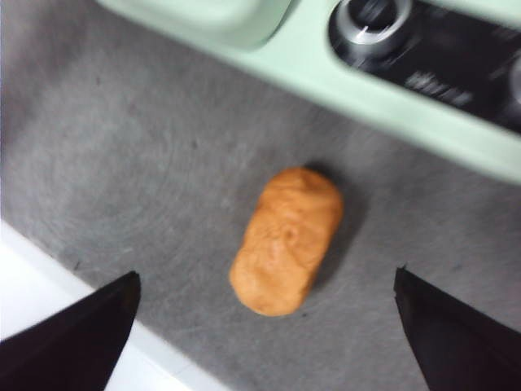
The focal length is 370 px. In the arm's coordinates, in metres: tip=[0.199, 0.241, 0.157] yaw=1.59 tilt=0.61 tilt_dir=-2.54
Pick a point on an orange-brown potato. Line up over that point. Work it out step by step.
Orange-brown potato: pixel (297, 215)
Where the gripper would land: (337, 263)
Error right in the image ≈ -0.013 m
Error up in the image ≈ 0.029 m
Image right, in the arm's axes = (cos(yaw), sin(yaw)) = (cos(1.59), sin(1.59)) = (-0.019, 1.000)
Image up, in the arm's axes = (-sin(yaw), cos(yaw)) = (-1.000, -0.019)
Move = error right · image right + error up · image up = -0.013 · (-0.019, 1.000) + 0.029 · (-1.000, -0.019) = (-0.029, -0.014) m
Goal = tip + move = (0.199, 0.241) + (-0.029, -0.014) = (0.170, 0.227) m
Length of the move = √((-0.029)² + (-0.014)²) = 0.032 m
Lined up before the move (within 0.02 m)? 0.032 ≥ 0.02, so no
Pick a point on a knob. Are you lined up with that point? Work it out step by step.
Knob: pixel (373, 26)
Where the gripper would land: (337, 263)
Error right in the image ≈ 0.031 m
Error up in the image ≈ 0.118 m
Image right, in the arm's axes = (cos(yaw), sin(yaw)) = (cos(1.59), sin(1.59)) = (-0.019, 1.000)
Image up, in the arm's axes = (-sin(yaw), cos(yaw)) = (-1.000, -0.019)
Move = error right · image right + error up · image up = 0.031 · (-0.019, 1.000) + 0.118 · (-1.000, -0.019) = (-0.119, 0.029) m
Goal = tip + move = (0.199, 0.241) + (-0.119, 0.029) = (0.080, 0.270) m
Length of the move = √((-0.119)² + 0.029²) = 0.122 m
Lined up (within 0.02 m)? 0.122 ≥ 0.02, so no
